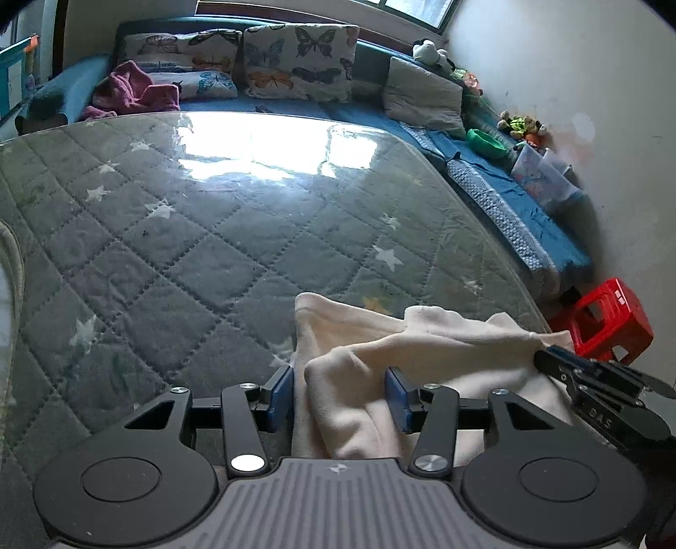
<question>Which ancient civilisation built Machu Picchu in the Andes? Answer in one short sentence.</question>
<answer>The Inca built Machu Picchu.</answer>
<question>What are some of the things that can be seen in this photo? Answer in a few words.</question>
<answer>Table, cloth, sofa, cushions, stool, toys, gripper</answer>
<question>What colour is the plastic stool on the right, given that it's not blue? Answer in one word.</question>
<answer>Red</answer>
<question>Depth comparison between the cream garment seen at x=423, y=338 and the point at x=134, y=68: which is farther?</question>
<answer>The point at x=134, y=68</answer>
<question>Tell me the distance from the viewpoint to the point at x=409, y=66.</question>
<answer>Roughly 147.5 cm</answer>
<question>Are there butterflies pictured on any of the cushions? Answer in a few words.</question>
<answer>Yes, there are.</answer>
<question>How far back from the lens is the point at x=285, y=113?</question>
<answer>Roughly 118.2 cm</answer>
